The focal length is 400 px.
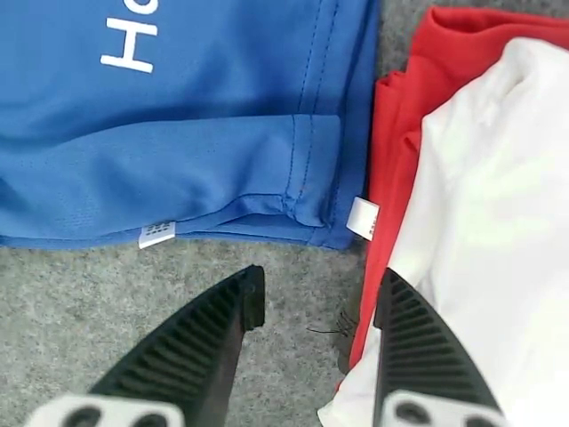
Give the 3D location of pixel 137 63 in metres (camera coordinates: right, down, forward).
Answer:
(-0.063, -0.061, 0.162)

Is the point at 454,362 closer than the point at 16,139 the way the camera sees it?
Yes

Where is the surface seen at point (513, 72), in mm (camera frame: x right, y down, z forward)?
(64, -41, 116)

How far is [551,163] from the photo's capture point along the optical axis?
107 mm

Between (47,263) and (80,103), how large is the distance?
80 mm

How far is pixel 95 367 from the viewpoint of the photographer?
0.708ft

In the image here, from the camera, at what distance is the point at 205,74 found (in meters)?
0.16

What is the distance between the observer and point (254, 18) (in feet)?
0.51

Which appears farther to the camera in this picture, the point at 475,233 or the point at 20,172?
the point at 20,172

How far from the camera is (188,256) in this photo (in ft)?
0.63

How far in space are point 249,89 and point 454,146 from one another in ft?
0.28

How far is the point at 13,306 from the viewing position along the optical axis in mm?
201

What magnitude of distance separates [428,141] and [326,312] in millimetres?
106

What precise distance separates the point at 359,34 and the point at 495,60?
0.177 ft

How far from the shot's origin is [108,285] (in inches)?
7.79

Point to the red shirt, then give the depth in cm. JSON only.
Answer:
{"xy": [400, 133], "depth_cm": 15.2}

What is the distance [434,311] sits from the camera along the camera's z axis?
0.10 meters

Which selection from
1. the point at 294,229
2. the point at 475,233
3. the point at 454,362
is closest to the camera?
the point at 454,362
